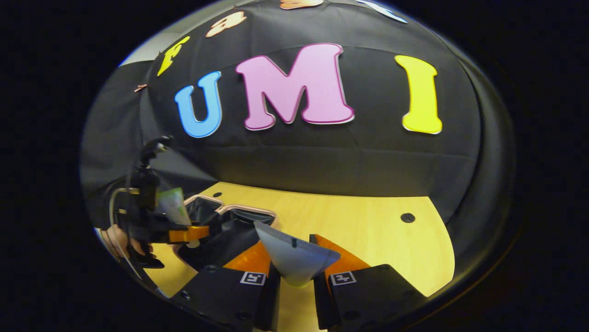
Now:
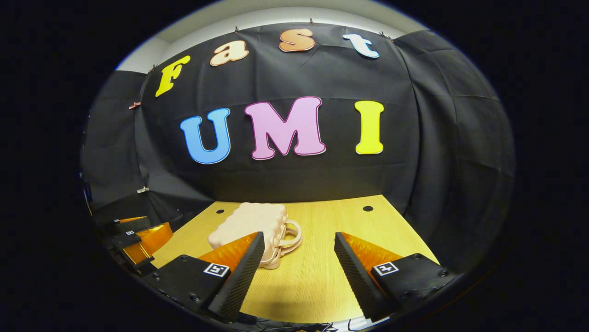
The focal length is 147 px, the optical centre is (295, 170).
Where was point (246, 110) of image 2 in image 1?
[238, 69]
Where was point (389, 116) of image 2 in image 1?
[444, 85]
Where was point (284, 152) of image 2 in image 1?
[288, 118]
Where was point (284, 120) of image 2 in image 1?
[287, 73]
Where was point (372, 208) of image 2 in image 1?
[413, 218]
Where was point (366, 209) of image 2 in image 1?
[404, 218]
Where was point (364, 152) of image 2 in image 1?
[415, 129]
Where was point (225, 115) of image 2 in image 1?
[216, 79]
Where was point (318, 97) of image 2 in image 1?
[337, 45]
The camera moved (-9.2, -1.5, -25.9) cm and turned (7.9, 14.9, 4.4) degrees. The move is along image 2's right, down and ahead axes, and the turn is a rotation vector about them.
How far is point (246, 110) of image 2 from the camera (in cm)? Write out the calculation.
Same point in image 1: (238, 69)
Lens distortion: too large to triangulate
Depth by eye ~ 61.0 cm
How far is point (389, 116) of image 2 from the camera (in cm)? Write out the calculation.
Same point in image 1: (444, 85)
Lens distortion: too large to triangulate
Depth by eye ~ 61.4 cm
